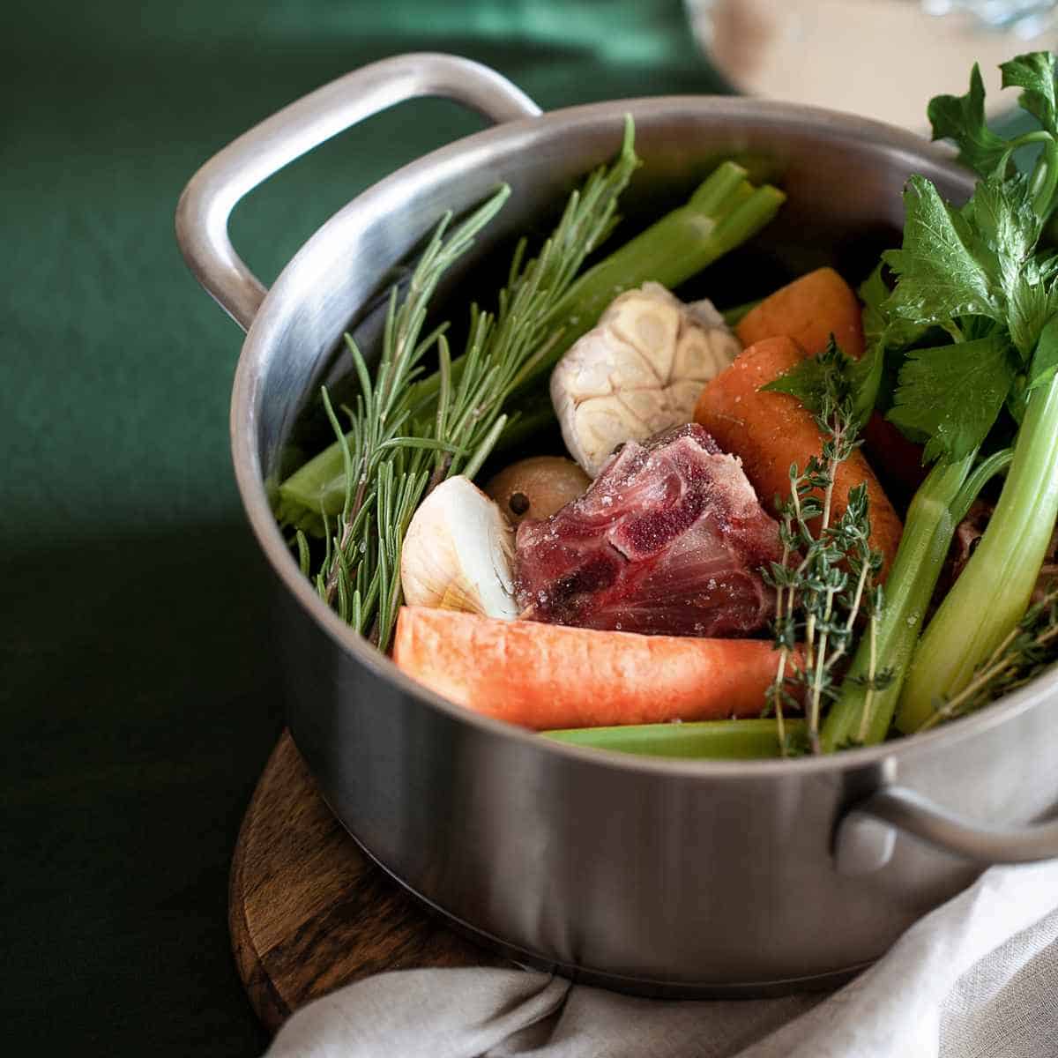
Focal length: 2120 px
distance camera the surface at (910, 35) 830 mm
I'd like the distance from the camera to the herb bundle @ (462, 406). 589 mm
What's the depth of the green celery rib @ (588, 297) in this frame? 641 mm
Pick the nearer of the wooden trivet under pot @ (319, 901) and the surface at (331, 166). The wooden trivet under pot @ (319, 901)
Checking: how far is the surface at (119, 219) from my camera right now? 797 mm
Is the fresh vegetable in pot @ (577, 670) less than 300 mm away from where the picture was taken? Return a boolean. False
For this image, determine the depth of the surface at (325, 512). 576 mm
